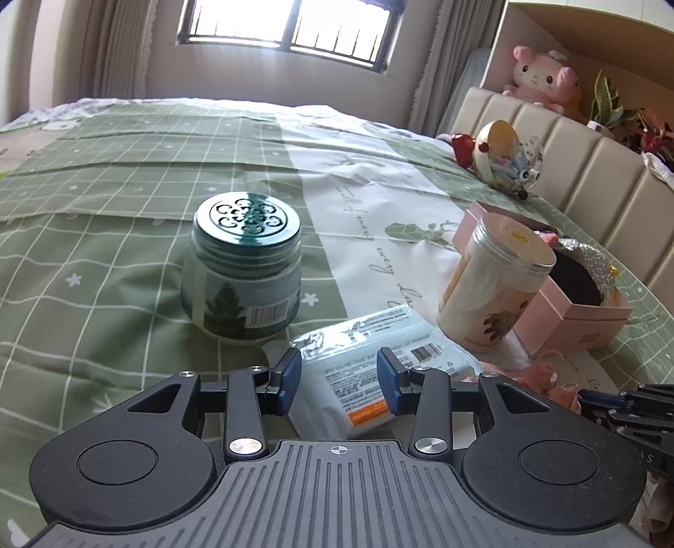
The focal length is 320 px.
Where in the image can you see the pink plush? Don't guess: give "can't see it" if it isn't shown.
<541, 78>
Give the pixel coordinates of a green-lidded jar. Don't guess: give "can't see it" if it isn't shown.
<242, 270>
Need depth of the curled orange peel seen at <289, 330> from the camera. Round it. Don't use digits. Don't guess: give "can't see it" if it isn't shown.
can't see it
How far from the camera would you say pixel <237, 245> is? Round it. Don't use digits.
sixteen centimetres
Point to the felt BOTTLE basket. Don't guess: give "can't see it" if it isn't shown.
can't see it
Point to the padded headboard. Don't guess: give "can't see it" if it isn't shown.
<590, 169>
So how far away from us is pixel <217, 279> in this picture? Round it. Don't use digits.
seventeen centimetres
